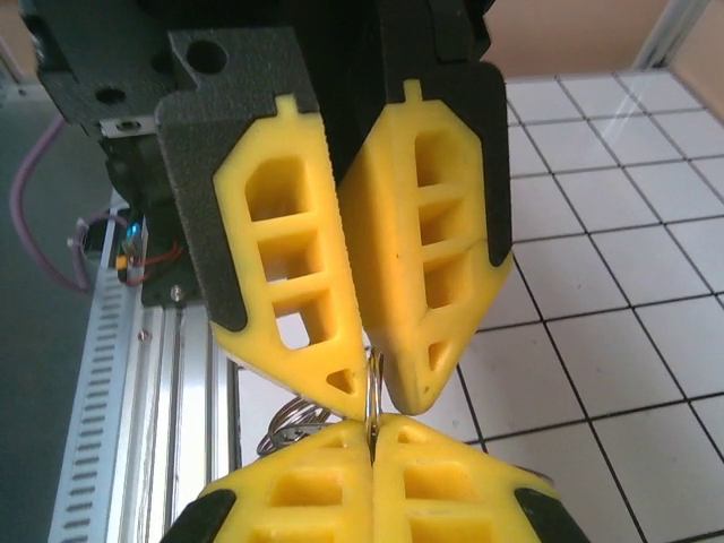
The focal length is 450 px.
Tell me which of the spot at pixel [356, 194] and the spot at pixel [217, 132] sits nearer to the lens.
The spot at pixel [217, 132]
Find the real distance, not the image one, between the spot at pixel [712, 422] and the spot at pixel [342, 165]. [mm] Roughly is fine.
455 millimeters
Which is closer: the spot at pixel [404, 57], the spot at pixel [712, 422]?
The spot at pixel [404, 57]
Which one is deeper in the image, the spot at pixel [65, 108] or the spot at pixel [499, 368]?
The spot at pixel [499, 368]
What's the camera depth reading for the spot at pixel [342, 165]? [mm] Roughly is fine.
108 millimeters
How much is the distance from the spot at pixel [404, 57] to the spot at pixel [217, 132]? [mm] Roughly is fine.
36 millimeters
Please determine how far apart the spot at pixel [499, 368] and the spot at pixel [356, 194] are. [mm] Roughly is fine.
354 millimeters
